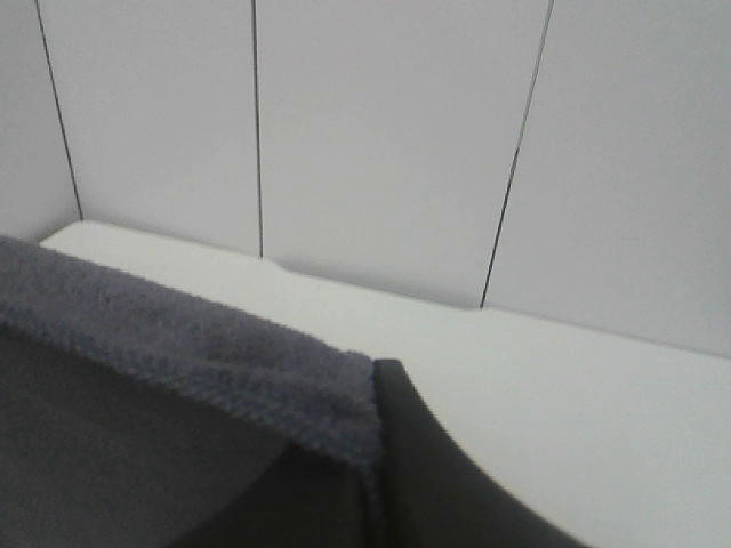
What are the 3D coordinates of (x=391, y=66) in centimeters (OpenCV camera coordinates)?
(3.4, -25.0, 76.4)

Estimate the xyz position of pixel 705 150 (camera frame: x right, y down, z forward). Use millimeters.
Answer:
(418, -128, 711)

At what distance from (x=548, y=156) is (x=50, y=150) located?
80.2 centimetres

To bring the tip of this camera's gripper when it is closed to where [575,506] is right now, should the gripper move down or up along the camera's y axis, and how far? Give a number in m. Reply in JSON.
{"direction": "down", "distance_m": 0.245}

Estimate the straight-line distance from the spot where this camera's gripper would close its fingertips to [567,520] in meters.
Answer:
0.60

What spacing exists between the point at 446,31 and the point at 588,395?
0.51 meters

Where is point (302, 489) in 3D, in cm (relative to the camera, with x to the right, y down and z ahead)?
(-0.8, 2.9, 7.1)

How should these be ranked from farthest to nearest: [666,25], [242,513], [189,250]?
[189,250] > [666,25] > [242,513]

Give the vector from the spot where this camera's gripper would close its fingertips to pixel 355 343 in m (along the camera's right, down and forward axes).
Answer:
(-0.015, 0.098, 0.708)

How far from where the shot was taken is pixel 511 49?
712 mm

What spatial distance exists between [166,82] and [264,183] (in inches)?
8.16

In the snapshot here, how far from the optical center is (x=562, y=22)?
0.68m

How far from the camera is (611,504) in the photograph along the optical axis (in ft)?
2.09

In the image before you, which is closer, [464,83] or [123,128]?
[464,83]

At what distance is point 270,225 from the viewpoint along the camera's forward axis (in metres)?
0.95

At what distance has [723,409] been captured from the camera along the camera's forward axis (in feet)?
2.54

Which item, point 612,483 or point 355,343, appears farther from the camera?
point 355,343

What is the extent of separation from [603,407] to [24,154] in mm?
952

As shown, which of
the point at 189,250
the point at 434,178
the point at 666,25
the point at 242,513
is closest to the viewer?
the point at 242,513

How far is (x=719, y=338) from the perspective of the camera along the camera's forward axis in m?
0.84

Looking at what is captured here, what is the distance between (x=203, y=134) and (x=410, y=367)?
1.576 feet

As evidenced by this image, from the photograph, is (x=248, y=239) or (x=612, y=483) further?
(x=248, y=239)

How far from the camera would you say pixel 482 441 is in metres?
0.69

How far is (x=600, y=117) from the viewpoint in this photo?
0.72 m

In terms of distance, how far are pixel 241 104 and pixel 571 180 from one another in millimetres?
486

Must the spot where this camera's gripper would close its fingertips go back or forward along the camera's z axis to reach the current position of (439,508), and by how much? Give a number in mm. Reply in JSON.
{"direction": "back", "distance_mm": 54}

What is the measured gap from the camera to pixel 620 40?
675 mm
